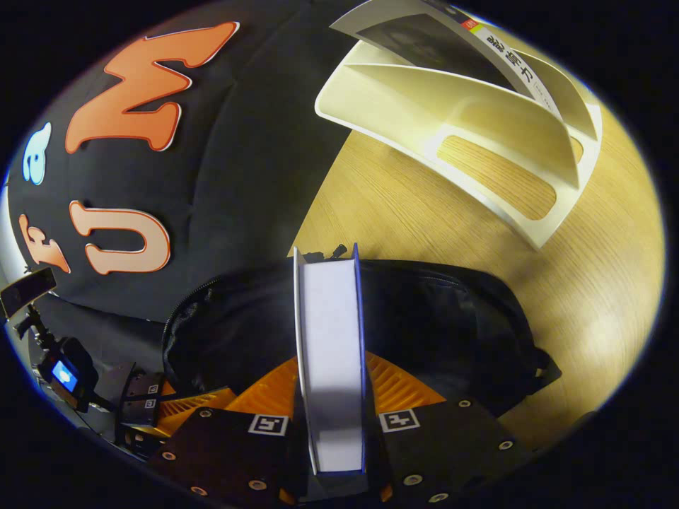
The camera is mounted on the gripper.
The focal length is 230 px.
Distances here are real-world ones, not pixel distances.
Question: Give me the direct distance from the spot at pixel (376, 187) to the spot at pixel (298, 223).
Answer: 12 in

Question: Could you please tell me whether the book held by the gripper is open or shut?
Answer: The book held by the gripper is shut.

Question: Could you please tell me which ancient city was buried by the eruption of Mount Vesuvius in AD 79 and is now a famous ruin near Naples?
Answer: Pompeii was buried by the eruption of Mount Vesuvius in AD 79.

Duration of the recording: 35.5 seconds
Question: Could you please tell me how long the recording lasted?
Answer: The recording lasted 35.5 seconds.

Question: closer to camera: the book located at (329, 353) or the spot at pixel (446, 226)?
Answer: Pretty sure it's the book located at (329, 353).

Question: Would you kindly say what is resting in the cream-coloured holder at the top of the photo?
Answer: A book with Chinese characters on its spine is resting in the cream-coloured holder.

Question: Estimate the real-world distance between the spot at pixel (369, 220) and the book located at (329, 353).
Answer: approx 13 in

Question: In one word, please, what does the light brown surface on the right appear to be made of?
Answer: Wood

